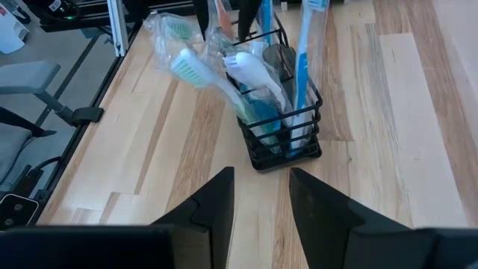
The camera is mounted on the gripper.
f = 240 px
Question: Give the along-axis distance from the fingertip plane to the holder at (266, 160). Measure in centimetres. Round it. Tell me briefly.
Answer: Roughly 15 centimeters.

Question: How far does the TCP still need to travel forward to reach the level of the toothbrush at (301, 68) (centimetres)? Round it. Tell me briefly.
Answer: About 12 centimeters along the axis.

Question: How far is the toothbrush at (301, 68) from the tool's pointing line, up or down, in the wrist camera image (centimetres)? Round it. Tell me briefly.
Answer: 4 centimeters up relative to the gripper axis.

